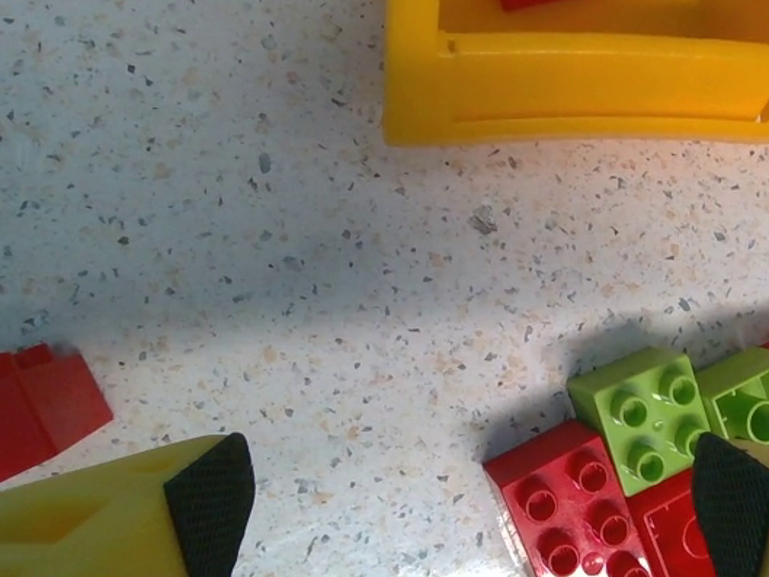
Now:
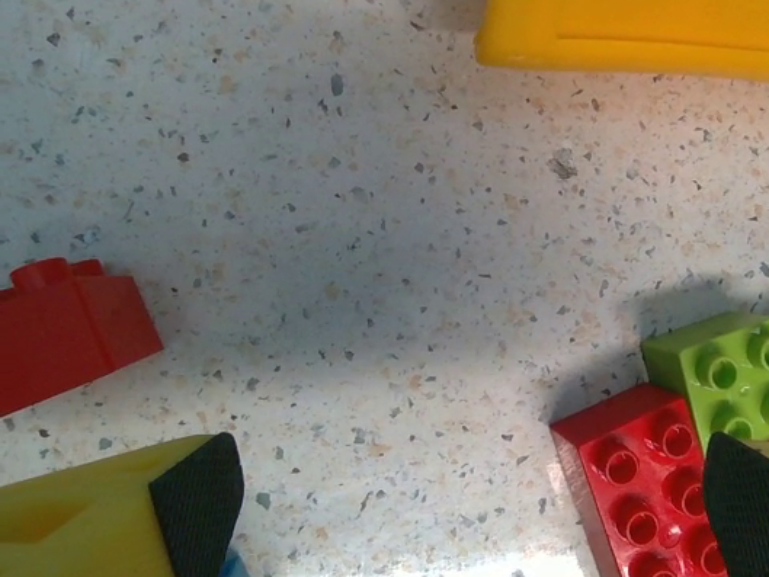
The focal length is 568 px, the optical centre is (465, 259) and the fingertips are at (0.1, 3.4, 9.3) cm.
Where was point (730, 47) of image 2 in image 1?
[621, 114]
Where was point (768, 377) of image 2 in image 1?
[679, 411]
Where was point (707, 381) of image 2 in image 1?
[620, 420]
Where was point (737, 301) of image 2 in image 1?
[658, 336]
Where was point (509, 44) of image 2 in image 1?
[410, 129]
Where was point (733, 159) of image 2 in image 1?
[648, 203]
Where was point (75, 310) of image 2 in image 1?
[19, 403]
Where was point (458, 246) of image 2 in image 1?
[387, 304]
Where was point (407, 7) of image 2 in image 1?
[328, 86]
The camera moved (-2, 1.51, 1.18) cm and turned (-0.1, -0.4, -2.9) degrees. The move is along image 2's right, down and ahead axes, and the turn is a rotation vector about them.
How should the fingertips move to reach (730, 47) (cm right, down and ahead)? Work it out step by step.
Match in image 1: (621, 114)
Lens distortion: small
With the camera's turn undone = (621, 114) rotated by (0.1, 0.4, 2.9) degrees = (633, 121)
Shift in x = 633 − 730 = -97 px
Pixels from centre = 633 − 465 = 168 px
Depth = (focal length × move right − pixels from centre × move ahead) ÷ shift = (568 × (-2) − 168 × 1.18) ÷ (-97) = (-1136 − 198.24) ÷ (-97) = -1334.24 ÷ (-97) = 13.8 cm
Right of the camera = (x − centre x) × depth ÷ focal length = (730 − 465) × 13.8 ÷ 568 = 6.4 cm
Down from the camera = (y − centre y) × depth ÷ focal length = (47 − 259) × 13.8 ÷ 568 = -5.2 cm
Offset = (right, down, depth) − fingertips = (6.4, -5.2, 13.8) − (0.1, 3.4, 9.3) = (6.3, -8.6, 4.5) cm
Would closing now pinch that exact spot? no
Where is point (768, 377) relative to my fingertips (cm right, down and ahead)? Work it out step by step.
Match in image 1: (679, 411)
Lens distortion: small
With the camera's turn undone = (679, 411) rotated by (0.1, 0.4, 2.9) degrees = (675, 421)
Shift in x = 675 − 768 = -93 px
Pixels from centre = 675 − 465 = 210 px
Depth = (focal length × move right − pixels from centre × move ahead) ÷ shift = (568 × (-2) − 210 × 1.18) ÷ (-93) = (-1136 − 247.8) ÷ (-93) = -1383.8 ÷ (-93) = 14.9 cm
Right of the camera = (x − centre x) × depth ÷ focal length = (768 − 465) × 14.9 ÷ 568 = 7.9 cm
Down from the camera = (y − centre y) × depth ÷ focal length = (377 − 259) × 14.9 ÷ 568 = 3.1 cm
Offset = (right, down, depth) − fingertips = (7.9, 3.1, 14.9) − (0.1, 3.4, 9.3) = (7.8, -0.3, 5.6) cm
Would closing now pinch that exact spot? no
